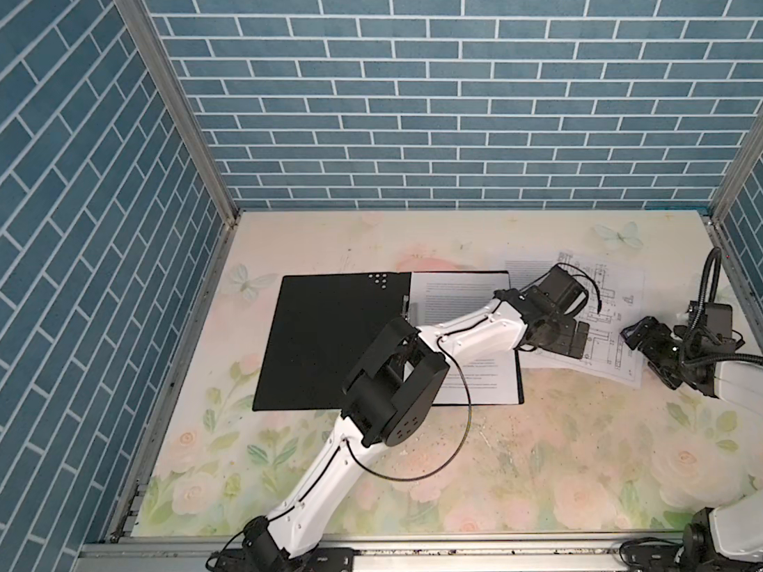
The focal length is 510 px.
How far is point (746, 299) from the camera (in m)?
1.143
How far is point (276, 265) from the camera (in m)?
1.134
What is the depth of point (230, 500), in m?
0.825
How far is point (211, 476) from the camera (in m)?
0.848
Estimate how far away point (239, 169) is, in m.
1.186
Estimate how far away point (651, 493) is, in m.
0.840
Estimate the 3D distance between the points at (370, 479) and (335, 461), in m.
0.261
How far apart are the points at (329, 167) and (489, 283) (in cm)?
45.8
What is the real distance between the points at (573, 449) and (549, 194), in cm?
61.1
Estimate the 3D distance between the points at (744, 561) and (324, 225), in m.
1.002
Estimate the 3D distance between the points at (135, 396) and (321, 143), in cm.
60.9
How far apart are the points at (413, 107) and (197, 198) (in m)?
0.532
